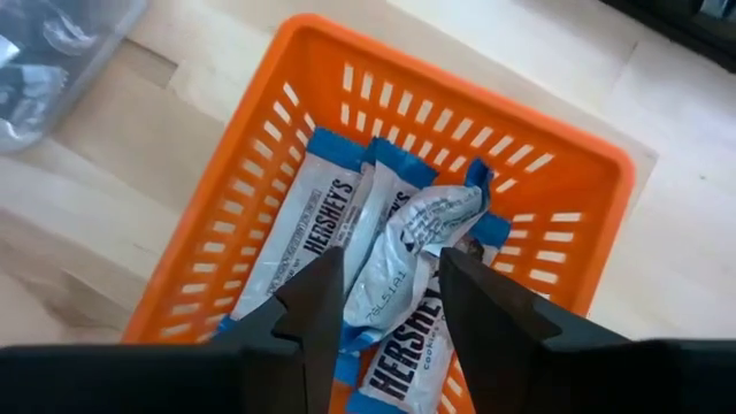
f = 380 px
Looking down the gripper's axis, how far ahead of the tips is the orange basket at pixel (247, 162) in cm? A rough figure will do. Leave out the unit.
2

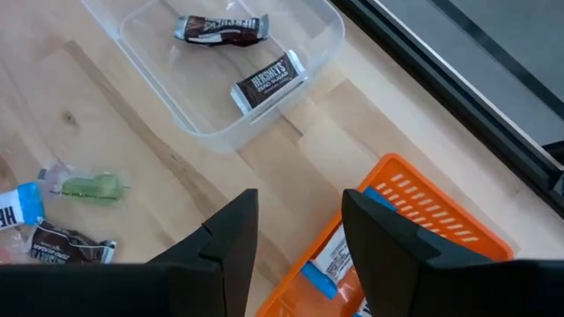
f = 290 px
Looking down the gripper's axis, how far ahead of the tips is the orange basket at pixel (433, 211) in cm? A rough figure will do. Leave out the unit.
10

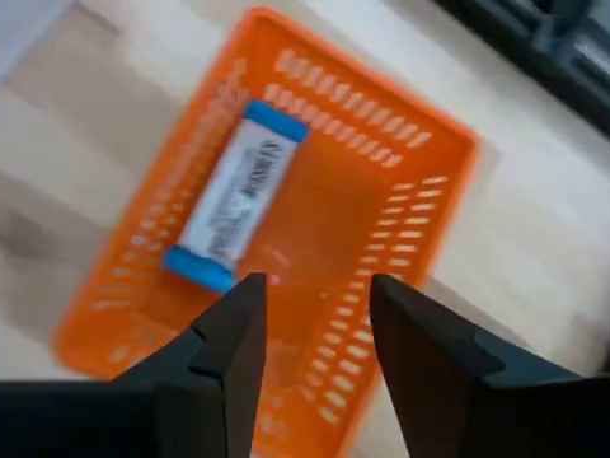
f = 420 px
Looking down the gripper's axis, how far ahead of the tips is the orange basket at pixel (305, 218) in cm? A rough figure will do. Leave out the unit.
11

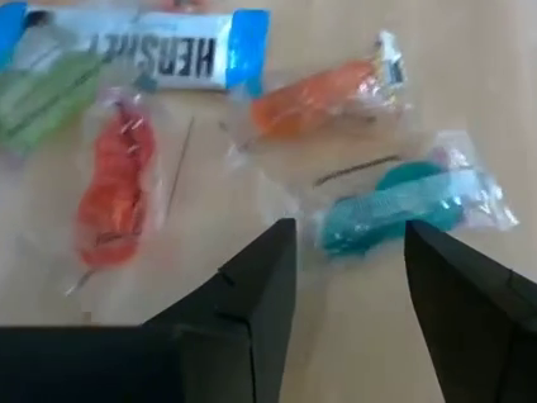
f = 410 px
Looking down the gripper's axis, how far ahead of the tips is the orange wrapped sweet at pixel (324, 95) in cm? A rough figure will do. Leave out the unit.
3

